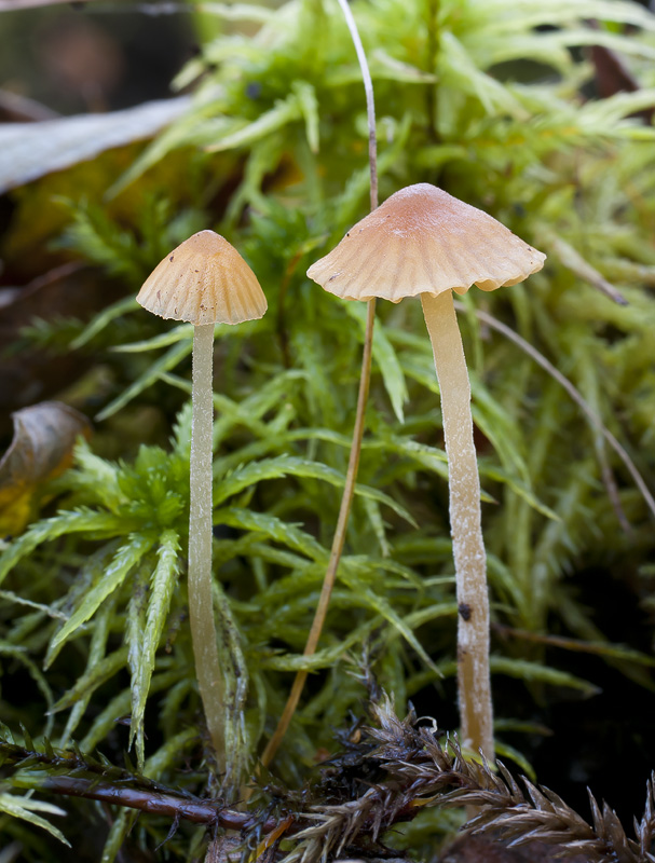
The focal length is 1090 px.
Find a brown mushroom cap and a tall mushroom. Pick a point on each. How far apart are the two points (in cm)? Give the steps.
Brown mushroom cap: pixel (424, 249), depth: about 7.0 cm
Tall mushroom: pixel (437, 270), depth: about 7.0 cm
Difference in the image plane: about 0.2 cm
Depth difference = 7.0 - 7.0 = 0.0 cm
Distance = sqrt(difference in the image plane^2 + depth difference^2) = sqrt(0.2^2 + 0.0^2) = 0.2 cm
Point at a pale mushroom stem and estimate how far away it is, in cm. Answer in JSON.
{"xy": [463, 523], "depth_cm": 7.9}
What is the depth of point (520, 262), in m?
0.071
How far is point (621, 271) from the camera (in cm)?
11.7
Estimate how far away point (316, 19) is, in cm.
11.3
